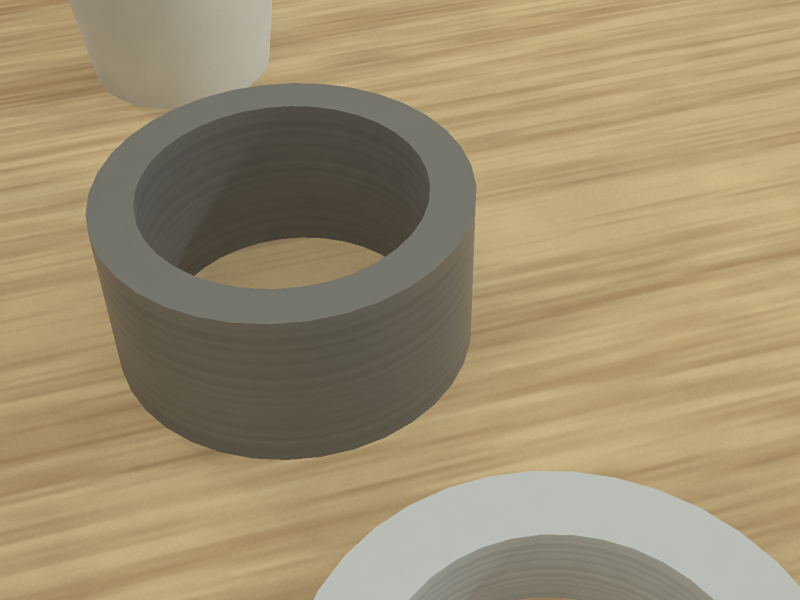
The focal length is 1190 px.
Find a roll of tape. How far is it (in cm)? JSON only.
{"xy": [294, 340], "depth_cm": 27.3}
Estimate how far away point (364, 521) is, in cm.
28.7
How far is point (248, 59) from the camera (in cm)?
41.9
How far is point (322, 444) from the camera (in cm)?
29.9
